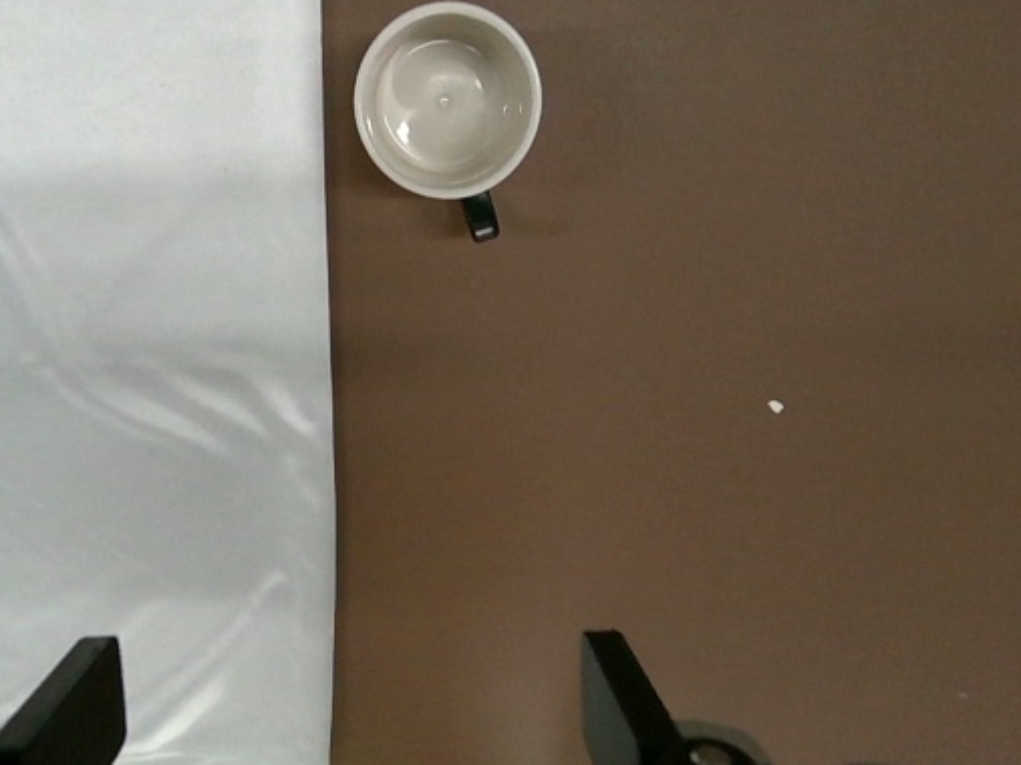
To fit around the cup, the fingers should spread 105 mm.
